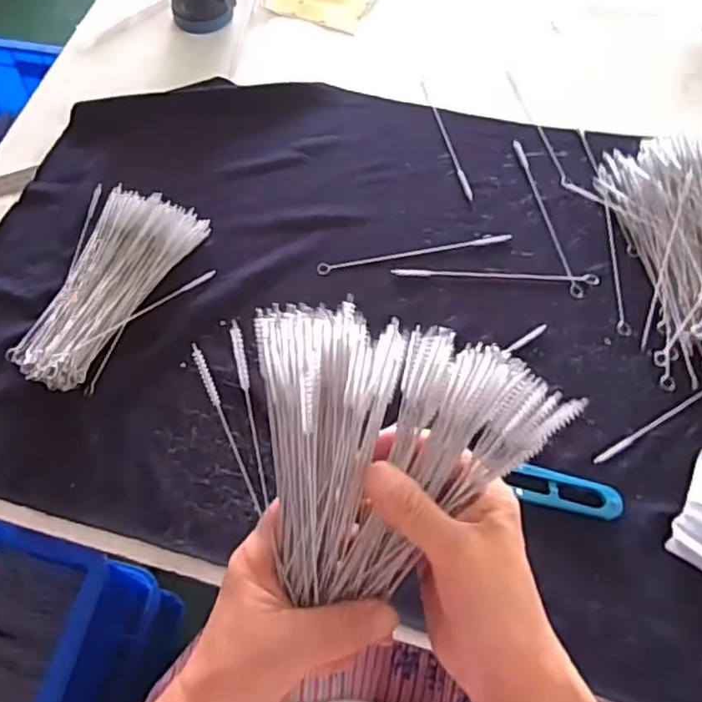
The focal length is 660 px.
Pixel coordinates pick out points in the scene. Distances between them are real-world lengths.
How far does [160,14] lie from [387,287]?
419 millimetres

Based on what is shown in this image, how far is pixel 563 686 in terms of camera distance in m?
0.330

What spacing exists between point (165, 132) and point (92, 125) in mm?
76

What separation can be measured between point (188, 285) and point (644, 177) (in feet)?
1.355

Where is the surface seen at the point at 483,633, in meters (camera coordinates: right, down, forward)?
(0.057, 0.123, 0.331)

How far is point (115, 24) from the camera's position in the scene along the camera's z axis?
2.183 ft

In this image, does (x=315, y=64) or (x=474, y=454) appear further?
(x=315, y=64)

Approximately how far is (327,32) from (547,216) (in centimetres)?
31.2

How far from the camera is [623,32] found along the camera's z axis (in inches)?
26.98

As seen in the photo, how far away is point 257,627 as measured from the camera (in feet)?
1.147

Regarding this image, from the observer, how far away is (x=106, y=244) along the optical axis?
52.8cm

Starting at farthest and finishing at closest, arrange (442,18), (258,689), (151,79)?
(442,18)
(151,79)
(258,689)

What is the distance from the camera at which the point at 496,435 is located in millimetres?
359

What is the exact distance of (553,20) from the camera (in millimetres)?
686

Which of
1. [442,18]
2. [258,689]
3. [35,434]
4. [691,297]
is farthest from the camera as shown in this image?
[442,18]

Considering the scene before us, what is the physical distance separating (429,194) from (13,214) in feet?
1.236

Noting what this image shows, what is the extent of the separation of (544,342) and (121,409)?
1.104 ft

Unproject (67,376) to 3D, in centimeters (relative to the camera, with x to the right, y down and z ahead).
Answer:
(-21.5, 1.7, 49.1)

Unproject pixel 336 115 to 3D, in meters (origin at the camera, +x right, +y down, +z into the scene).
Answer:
(-0.015, -0.237, 0.630)

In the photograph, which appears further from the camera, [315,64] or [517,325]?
[315,64]

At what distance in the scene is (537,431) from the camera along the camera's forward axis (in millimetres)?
344

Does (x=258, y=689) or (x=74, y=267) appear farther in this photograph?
(x=74, y=267)

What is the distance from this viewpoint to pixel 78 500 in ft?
1.574
